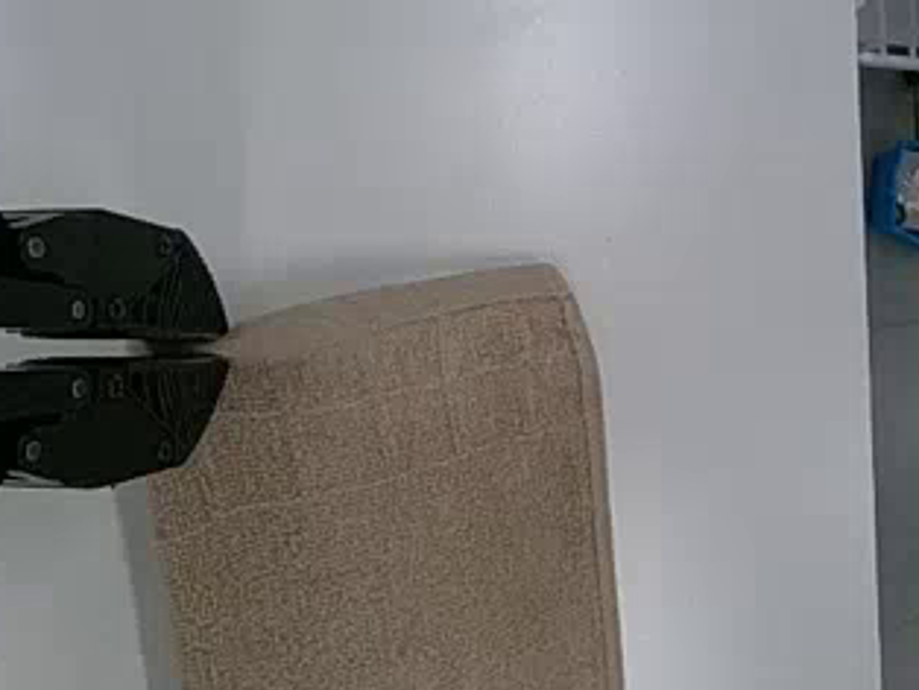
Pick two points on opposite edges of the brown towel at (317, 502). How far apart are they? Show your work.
Actual span ≈ 17.1 cm
Edge pixels: (157, 515), (603, 481)
Span in the image = √((603 − 157)² + (515 − 481)²) = 447 px
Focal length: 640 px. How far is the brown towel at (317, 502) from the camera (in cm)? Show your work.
Depth = focal length × actual span ÷ span in the image = 640 × 17.1 ÷ 447 = 24.5 cm
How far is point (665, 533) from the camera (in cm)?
29.3
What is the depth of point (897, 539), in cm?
172.7
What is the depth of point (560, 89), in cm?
25.9
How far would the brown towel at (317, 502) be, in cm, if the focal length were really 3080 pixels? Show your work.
Depth = focal length × actual span ÷ span in the image = 3080 × 17.1 ÷ 447 = 117.8 cm
